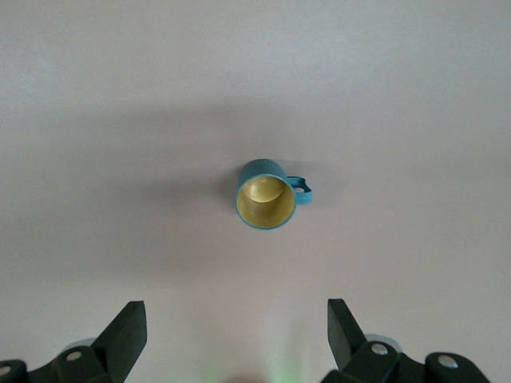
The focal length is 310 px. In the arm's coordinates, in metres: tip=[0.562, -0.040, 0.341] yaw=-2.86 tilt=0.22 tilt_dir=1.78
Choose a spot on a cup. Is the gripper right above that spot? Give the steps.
Cup: at (267, 195)
Spot straight below the gripper: (251, 158)
Gap right in the image ≈ 0.025 m
Gap up in the image ≈ -0.060 m
Image right, in the arm's axes = (cos(yaw), sin(yaw)) = (cos(-2.86), sin(-2.86)) = (-0.961, -0.278)
Image up, in the arm's axes = (-sin(yaw), cos(yaw)) = (0.278, -0.961)
Move = gap right * image right + gap up * image up = 0.025 * (-0.961, -0.278) + (-0.060) * (0.278, -0.961) = (-0.041, 0.051) m
Target = tip + move = (0.562, -0.040) + (-0.041, 0.051) = (0.521, 0.011) m
Distance to move = sqrt((-0.041)^2 + 0.051^2) = 0.065 m
Lined up (within 0.02 m)? 0.065 >= 0.02, so no
